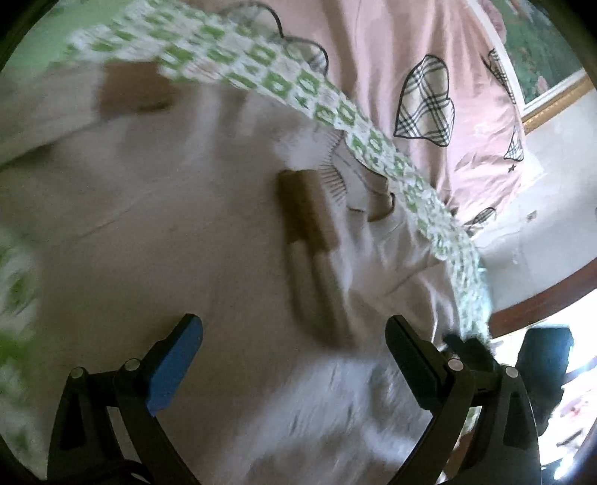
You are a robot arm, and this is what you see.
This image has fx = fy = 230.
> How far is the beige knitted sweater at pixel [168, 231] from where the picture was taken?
12 cm
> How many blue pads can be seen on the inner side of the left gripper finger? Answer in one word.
One
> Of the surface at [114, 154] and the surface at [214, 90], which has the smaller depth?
The surface at [114, 154]
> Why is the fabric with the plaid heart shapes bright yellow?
The fabric with the plaid heart shapes is actually pink, not yellow.
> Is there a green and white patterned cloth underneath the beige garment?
Yes, a green and white patterned cloth lies beneath it.
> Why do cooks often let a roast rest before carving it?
Resting lets the juices settle back into the meat so that fewer run out when it is cut.
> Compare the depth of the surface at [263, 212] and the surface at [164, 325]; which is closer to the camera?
The surface at [164, 325]
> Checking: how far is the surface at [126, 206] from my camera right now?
11 cm
